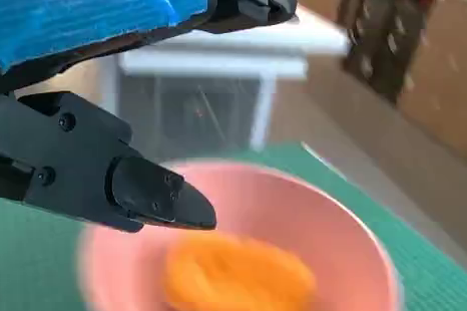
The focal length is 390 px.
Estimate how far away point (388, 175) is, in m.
2.135
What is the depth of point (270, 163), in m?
0.543
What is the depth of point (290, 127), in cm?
250.6
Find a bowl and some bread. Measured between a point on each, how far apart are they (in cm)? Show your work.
Bowl: at (266, 205), depth ~ 32.9 cm
Bread: at (246, 285), depth ~ 28.5 cm
Difference in the image plane ~ 5.4 cm
Depth difference = 32.9 - 28.5 = 4.4 cm
Distance = sqrt(difference in the image plane**2 + depth difference**2) = sqrt(5.4**2 + 4.4**2) = 7.0 cm
